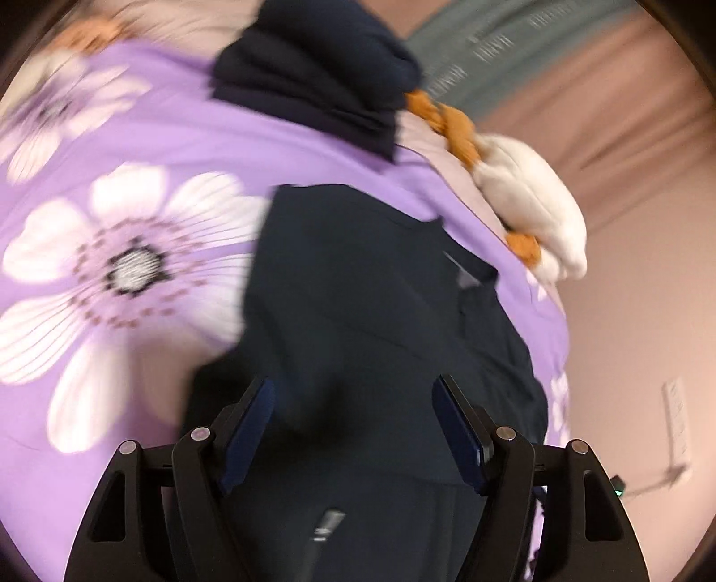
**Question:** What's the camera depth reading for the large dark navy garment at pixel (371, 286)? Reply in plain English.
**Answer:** Along the camera's viewing axis, the large dark navy garment at pixel (371, 286) is 25.1 cm out.

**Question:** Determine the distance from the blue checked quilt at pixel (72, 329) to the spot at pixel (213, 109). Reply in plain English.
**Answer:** There isn't a blue checked quilt in this view.

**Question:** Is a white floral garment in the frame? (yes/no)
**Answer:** No

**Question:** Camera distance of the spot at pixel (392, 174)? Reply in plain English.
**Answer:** The depth of the spot at pixel (392, 174) is 39.8 cm.

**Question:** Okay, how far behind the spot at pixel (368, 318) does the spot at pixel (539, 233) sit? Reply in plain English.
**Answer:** From the viewpoint, the spot at pixel (539, 233) is farther than the spot at pixel (368, 318) by approximately 32.9 cm.

